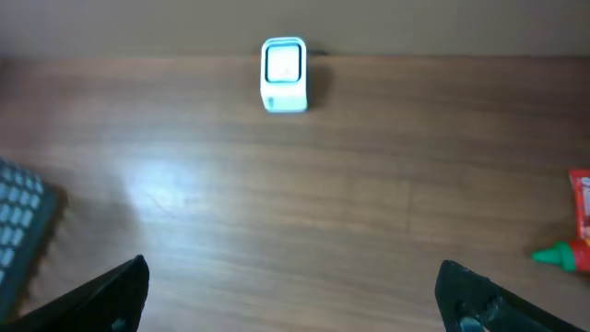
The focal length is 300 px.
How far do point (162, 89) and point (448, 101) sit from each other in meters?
0.624

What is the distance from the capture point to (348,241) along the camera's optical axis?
513 millimetres

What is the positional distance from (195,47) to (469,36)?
58.1cm

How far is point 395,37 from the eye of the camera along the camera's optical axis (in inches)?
23.50

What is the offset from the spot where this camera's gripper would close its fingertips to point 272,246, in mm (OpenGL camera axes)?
(-35, -109, -432)

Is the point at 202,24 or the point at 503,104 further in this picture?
the point at 202,24

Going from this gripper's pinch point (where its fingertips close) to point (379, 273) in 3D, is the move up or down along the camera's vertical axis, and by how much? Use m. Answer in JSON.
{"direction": "down", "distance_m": 0.142}

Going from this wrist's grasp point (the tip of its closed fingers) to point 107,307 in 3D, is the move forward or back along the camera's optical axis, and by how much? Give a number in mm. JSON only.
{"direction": "back", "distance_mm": 20}

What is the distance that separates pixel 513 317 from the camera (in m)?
0.063

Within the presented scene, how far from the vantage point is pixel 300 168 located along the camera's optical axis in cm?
57.6

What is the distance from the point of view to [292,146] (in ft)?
1.958

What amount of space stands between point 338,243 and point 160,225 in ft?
1.102

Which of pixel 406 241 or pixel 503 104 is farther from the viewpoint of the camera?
pixel 503 104

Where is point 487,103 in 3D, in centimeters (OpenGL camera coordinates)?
(37.8, 11.8, -57.5)

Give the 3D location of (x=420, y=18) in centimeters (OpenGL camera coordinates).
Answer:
(23.8, 27.0, -54.9)

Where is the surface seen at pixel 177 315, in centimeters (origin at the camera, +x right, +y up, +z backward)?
(-19.4, -25.5, -50.2)

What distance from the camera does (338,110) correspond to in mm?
613

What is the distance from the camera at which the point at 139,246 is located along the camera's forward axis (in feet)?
1.832

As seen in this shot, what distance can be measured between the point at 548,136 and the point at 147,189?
76.5 cm

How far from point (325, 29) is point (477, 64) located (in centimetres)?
32.0

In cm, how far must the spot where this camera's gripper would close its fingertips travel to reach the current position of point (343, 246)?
43.7

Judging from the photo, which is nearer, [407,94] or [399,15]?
[399,15]

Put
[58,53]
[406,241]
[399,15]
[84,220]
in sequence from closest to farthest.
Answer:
[406,241] → [399,15] → [84,220] → [58,53]

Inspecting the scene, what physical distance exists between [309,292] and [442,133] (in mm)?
379

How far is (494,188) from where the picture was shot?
51.3cm

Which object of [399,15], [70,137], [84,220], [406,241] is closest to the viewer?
[406,241]

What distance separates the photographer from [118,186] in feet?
2.013
